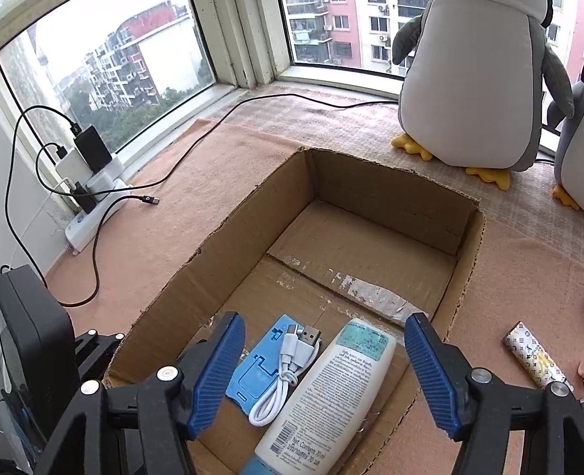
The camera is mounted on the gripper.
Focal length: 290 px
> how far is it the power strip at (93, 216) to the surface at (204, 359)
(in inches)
14.8 in
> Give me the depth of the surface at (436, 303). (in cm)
19.6 cm
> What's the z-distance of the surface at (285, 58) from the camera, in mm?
499 mm
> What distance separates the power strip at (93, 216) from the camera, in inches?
13.6 in
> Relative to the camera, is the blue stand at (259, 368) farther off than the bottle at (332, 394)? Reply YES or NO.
YES
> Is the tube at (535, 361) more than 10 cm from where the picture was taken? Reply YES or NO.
YES
